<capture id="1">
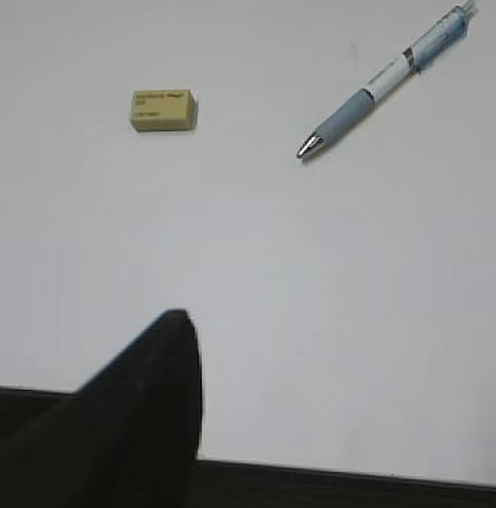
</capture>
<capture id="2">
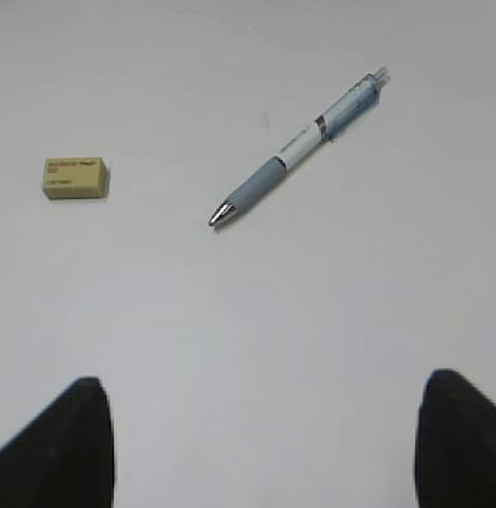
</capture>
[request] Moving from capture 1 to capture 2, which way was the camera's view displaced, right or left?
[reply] right
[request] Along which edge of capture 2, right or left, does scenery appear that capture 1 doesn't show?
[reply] right
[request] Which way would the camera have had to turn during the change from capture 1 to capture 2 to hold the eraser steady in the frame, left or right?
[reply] left
